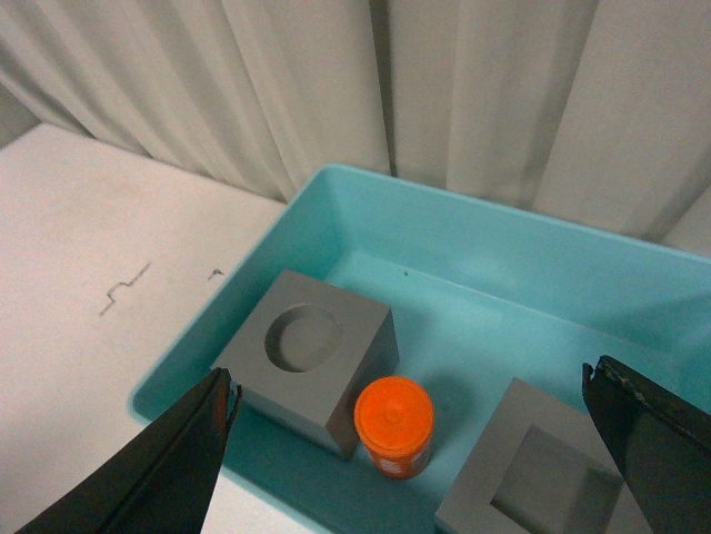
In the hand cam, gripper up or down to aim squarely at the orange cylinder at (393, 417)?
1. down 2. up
1. down

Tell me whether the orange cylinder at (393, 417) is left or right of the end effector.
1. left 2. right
2. right

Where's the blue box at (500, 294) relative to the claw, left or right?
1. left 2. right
2. right

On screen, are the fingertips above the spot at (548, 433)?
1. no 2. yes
2. yes

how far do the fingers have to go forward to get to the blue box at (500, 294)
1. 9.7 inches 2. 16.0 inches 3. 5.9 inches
1. 9.7 inches

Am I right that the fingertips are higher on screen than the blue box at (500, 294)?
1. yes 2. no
2. no

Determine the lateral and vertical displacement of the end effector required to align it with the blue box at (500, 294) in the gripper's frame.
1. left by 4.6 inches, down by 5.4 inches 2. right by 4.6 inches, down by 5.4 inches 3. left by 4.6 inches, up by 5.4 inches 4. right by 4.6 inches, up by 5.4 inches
2. right by 4.6 inches, down by 5.4 inches

